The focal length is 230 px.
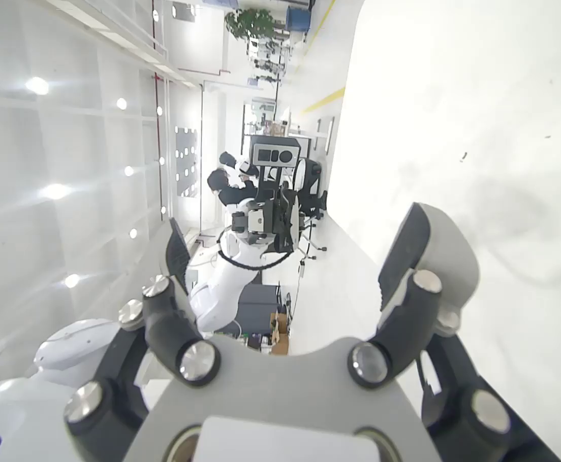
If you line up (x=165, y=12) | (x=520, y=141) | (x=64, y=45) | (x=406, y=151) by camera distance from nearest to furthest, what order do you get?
1. (x=520, y=141)
2. (x=406, y=151)
3. (x=64, y=45)
4. (x=165, y=12)

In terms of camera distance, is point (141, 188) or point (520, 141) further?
point (141, 188)

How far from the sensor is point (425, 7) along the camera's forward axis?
29.8 centimetres

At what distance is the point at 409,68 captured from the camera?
0.334 m

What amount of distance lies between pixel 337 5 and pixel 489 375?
3.845m

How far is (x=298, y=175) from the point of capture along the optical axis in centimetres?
314.7

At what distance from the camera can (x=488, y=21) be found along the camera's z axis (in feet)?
0.685

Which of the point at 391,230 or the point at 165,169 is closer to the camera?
the point at 391,230

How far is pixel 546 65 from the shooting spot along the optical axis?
6.60 inches

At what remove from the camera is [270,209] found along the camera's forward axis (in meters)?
0.210

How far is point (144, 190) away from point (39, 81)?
288.3cm

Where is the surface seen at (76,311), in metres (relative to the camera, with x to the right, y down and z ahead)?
(-3.882, 1.475, 4.708)

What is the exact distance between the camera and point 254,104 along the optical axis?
620.8 centimetres

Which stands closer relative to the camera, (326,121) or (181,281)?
(181,281)

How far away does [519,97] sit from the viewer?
0.190 m

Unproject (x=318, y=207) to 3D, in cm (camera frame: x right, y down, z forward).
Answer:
(50.1, -33.4, 294.3)

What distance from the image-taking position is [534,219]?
0.187 meters

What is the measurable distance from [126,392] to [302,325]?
3.861 m

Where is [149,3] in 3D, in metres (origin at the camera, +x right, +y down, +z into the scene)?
(-3.315, -5.763, 5.087)

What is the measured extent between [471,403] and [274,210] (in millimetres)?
169

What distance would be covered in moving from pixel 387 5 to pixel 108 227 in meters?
6.237

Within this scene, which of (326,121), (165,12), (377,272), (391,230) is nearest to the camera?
(391,230)

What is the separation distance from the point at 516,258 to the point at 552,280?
0.093ft
